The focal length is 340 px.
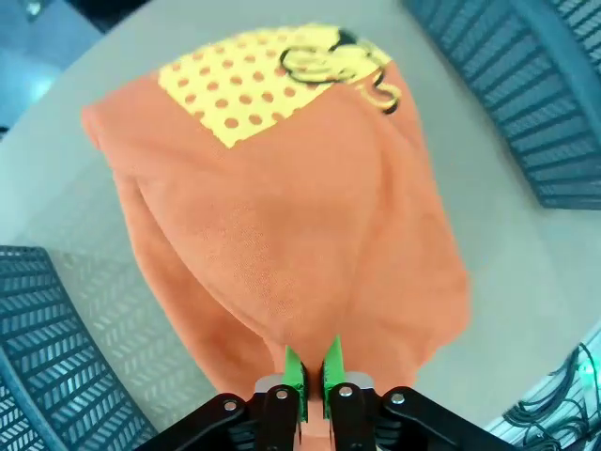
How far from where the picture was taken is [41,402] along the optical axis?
0.181 metres

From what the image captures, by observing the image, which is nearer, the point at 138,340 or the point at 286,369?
the point at 286,369

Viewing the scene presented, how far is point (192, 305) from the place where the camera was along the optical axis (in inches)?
7.05

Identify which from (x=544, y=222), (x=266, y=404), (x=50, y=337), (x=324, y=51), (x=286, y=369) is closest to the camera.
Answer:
(x=266, y=404)

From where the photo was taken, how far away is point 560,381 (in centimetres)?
42.0

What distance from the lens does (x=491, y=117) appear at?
27.6 centimetres

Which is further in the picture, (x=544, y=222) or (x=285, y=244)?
(x=544, y=222)

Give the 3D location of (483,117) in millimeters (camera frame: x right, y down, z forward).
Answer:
(175, -102, 280)

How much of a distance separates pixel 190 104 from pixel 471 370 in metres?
0.329

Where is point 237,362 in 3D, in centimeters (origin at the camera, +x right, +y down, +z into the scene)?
(-3.6, 7.9, 18.3)

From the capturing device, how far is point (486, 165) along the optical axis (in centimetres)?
28.1

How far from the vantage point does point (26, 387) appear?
0.175 metres

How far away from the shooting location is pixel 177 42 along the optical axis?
282 mm

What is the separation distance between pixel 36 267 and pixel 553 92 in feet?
1.537

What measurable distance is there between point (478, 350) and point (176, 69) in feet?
1.111

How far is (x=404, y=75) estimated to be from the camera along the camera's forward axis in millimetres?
280

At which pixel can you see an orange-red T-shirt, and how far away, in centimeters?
(283, 216), 12.9 centimeters

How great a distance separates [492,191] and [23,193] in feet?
1.594

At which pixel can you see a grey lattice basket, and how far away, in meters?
(47, 357), 0.219 meters
